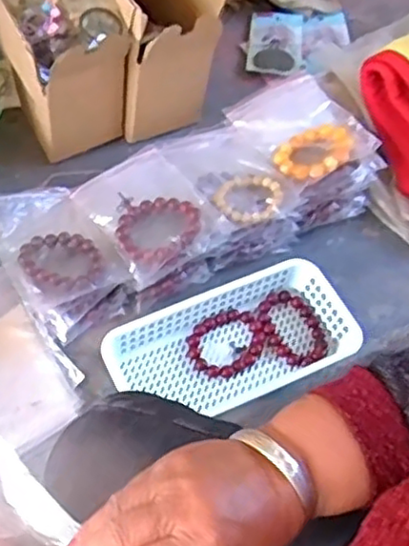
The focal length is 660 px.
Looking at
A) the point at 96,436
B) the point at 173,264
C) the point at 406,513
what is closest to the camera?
the point at 406,513

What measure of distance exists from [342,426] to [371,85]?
0.61 meters

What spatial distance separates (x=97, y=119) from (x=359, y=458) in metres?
0.61

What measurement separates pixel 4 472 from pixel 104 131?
1.846 ft

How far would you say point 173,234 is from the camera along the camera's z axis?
72.2 cm

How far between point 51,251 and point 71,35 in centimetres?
24.3

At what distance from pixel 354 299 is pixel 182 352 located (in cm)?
21.9

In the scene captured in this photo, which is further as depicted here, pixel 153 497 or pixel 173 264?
pixel 173 264

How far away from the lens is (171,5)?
912mm

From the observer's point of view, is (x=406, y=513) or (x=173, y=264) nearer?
(x=406, y=513)

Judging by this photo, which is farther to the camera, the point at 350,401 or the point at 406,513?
the point at 350,401

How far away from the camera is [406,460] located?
38.1cm

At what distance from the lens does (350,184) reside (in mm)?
839

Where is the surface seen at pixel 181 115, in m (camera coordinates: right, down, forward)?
(-0.035, -0.204, 0.912)

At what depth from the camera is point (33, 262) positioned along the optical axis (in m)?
0.70

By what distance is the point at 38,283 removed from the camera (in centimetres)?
69.4

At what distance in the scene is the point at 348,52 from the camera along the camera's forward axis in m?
1.00

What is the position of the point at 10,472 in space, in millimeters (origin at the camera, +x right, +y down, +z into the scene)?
(-125, 129, 405)

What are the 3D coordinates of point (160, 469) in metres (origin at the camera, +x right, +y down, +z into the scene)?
(-0.024, 0.109, 0.357)

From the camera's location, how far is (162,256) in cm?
71.7

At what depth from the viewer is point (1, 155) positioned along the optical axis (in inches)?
34.46

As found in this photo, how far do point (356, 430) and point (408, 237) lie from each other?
1.788ft

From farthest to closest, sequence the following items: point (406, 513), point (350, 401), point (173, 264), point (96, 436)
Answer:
point (173, 264), point (96, 436), point (350, 401), point (406, 513)
